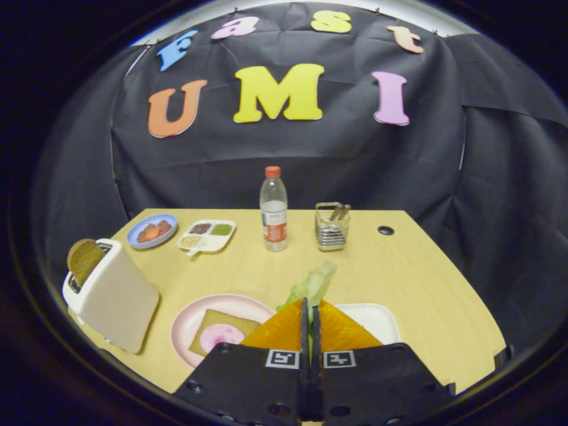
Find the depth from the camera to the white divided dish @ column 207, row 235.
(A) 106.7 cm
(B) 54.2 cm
B

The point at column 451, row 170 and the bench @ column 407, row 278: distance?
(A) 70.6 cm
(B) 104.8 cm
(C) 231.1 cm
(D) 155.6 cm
A

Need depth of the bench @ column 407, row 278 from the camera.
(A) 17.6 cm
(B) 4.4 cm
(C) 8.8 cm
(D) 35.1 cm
D

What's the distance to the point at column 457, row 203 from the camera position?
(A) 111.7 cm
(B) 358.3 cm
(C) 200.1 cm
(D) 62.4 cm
D

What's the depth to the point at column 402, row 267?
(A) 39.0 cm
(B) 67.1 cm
A

